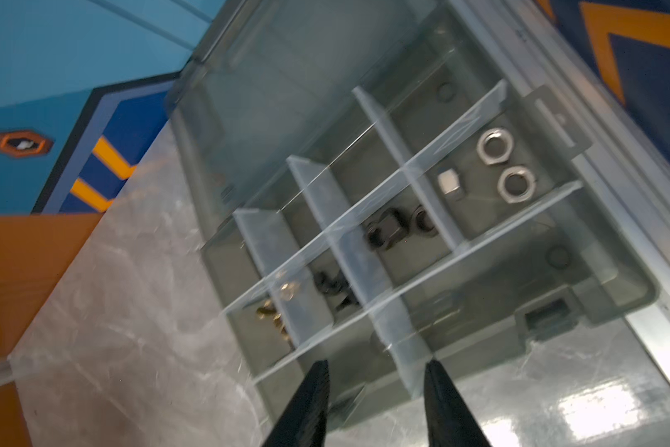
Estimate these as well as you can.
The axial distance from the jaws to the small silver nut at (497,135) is 144 mm.
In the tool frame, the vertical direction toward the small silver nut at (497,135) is up.
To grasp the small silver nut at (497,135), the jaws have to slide right.
